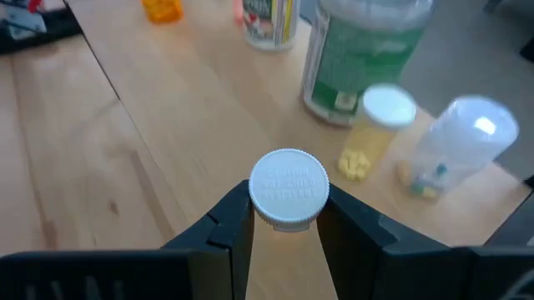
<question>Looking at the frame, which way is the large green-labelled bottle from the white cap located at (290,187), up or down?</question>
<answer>up</answer>
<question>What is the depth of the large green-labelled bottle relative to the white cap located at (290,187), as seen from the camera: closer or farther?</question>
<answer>farther</answer>
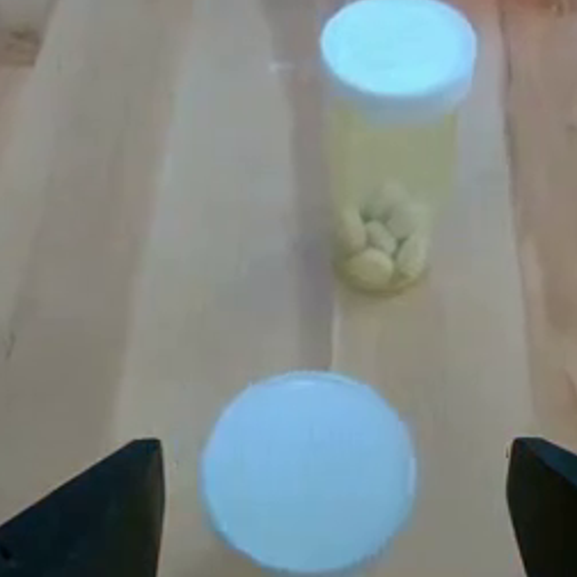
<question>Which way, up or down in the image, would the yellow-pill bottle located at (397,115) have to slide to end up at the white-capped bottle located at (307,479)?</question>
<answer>down</answer>
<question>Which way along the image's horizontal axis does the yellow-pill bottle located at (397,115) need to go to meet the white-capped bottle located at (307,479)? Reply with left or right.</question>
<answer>left</answer>
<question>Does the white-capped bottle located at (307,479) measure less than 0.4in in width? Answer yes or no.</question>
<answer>No.</answer>
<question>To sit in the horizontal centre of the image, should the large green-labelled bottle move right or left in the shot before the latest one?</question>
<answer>left</answer>
